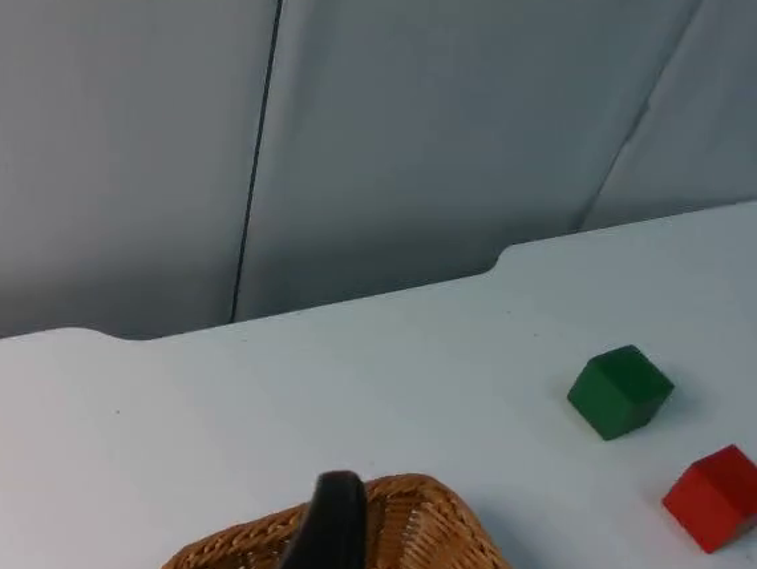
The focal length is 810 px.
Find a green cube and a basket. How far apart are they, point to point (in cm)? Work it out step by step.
Green cube: pixel (619, 391), depth ≈ 64.3 cm
Basket: pixel (430, 551), depth ≈ 52.5 cm
Offset across the image ≈ 18.4 cm
Depth offset = 64.3 − 52.5 = 11.8 cm
Straight-line distance = √(offset across the image² + depth offset²) = √(18.4² + 11.8²) = 21.9 cm
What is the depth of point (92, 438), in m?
0.593
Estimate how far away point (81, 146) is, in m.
0.590
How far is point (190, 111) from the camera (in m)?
0.606
